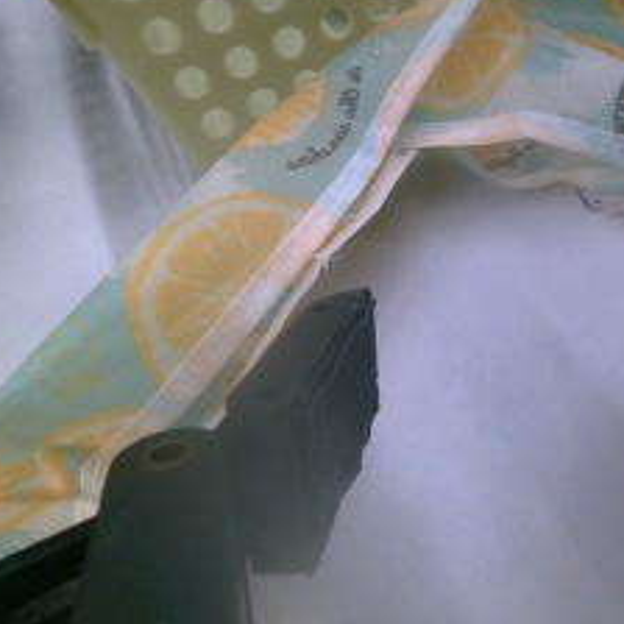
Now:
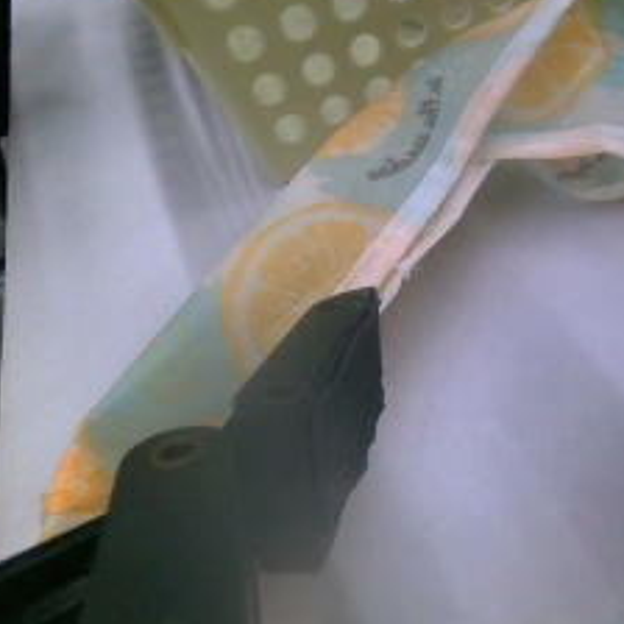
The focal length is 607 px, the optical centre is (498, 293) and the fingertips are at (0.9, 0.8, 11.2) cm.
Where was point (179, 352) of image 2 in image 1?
[80, 344]
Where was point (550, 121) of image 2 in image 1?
[472, 108]
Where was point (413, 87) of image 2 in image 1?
[333, 77]
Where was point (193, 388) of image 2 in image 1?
[95, 380]
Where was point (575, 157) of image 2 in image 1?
[500, 144]
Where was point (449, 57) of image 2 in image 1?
[369, 46]
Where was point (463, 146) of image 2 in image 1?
[383, 134]
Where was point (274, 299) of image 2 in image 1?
[184, 290]
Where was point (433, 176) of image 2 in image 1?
[353, 166]
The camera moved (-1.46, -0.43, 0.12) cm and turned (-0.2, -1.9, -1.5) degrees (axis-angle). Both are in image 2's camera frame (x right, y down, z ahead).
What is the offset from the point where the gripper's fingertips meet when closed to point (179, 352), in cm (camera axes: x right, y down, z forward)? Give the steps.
In image 1: (80, 344)
Lens distortion: small
Without the rotation = (80, 344) rotated by (0.2, 1.9, 1.5) degrees = (108, 330)
Parallax in x = 108 - 179 = -71 px
Pixels from centre = 108 - 498 = -390 px
Depth = (focal length × move right - pixels from centre × move ahead) / parallax = (607 × (-1.46) - (-390) × 0.12) / (-71) = (-886.22 - (-46.8)) / (-71) = -839.42 / (-71) = 11.8 cm
Right of the camera = (x - centre x) × depth / focal length = (179 - 498) × 11.8 / 607 = -6.2 cm
Down from the camera = (y - centre y) × depth / focal length = (352 - 293) × 11.8 / 607 = 1.1 cm
From the fingertips = (right, down, depth) - fingertips = (-6.2, 1.1, 11.8) - (0.9, 0.8, 11.2) = (-7.1, 0.3, 0.6) cm
Between the fingers? no
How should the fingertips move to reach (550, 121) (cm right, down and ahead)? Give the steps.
In image 1: (472, 108)
Lens distortion: small
Without the rotation = (472, 108) rotated by (0.2, 1.9, 1.5) degrees = (497, 105)
Parallax in x = 497 - 550 = -53 px
Pixels from centre = 497 - 498 = -1 px
Depth = (focal length × move right - pixels from centre × move ahead) / parallax = (607 × (-1.46) - (-1) × 0.12) / (-53) = (-886.22 - (-0.12)) / (-53) = -886.1 / (-53) = 16.7 cm
Right of the camera = (x - centre x) × depth / focal length = (550 - 498) × 16.7 / 607 = 1.4 cm
Down from the camera = (y - centre y) × depth / focal length = (121 - 293) × 16.7 / 607 = -4.7 cm
From the fingertips = (right, down, depth) - fingertips = (1.4, -4.7, 16.7) - (0.9, 0.8, 11.2) = (0.5, -5.5, 5.5) cm
Between the fingers? no
